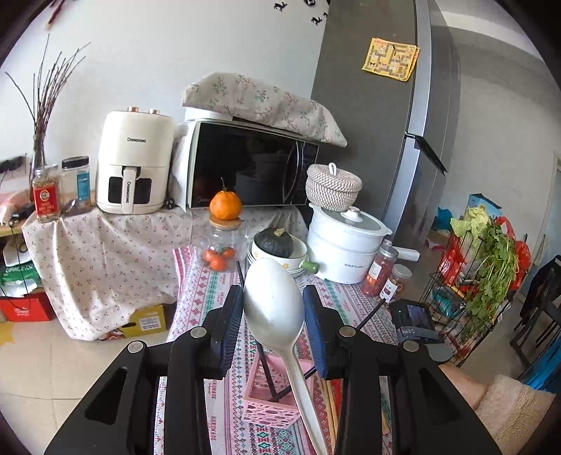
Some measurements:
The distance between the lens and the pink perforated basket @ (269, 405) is 18 cm.
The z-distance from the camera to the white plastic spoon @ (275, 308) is 11 cm.
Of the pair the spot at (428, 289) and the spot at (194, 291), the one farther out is the spot at (428, 289).
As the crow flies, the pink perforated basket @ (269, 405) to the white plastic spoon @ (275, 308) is 16 cm.
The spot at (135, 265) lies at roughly 57 cm from the camera.
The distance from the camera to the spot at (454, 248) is 49 cm.
